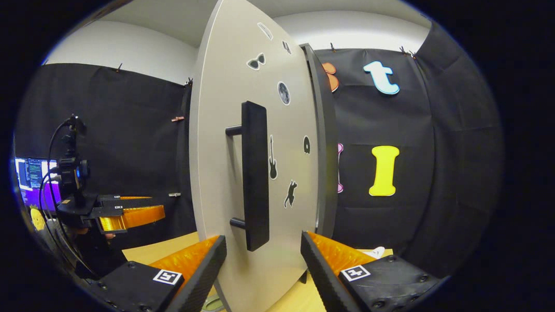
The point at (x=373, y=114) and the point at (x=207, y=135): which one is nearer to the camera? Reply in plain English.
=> That would be the point at (x=207, y=135).
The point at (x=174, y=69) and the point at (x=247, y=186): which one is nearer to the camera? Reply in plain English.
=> That would be the point at (x=247, y=186).
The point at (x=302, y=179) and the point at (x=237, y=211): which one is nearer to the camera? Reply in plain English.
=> That would be the point at (x=237, y=211).
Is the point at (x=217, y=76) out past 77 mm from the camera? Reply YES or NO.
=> YES
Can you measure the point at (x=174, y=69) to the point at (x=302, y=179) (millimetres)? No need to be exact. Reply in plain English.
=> Around 1806 mm, point to point.
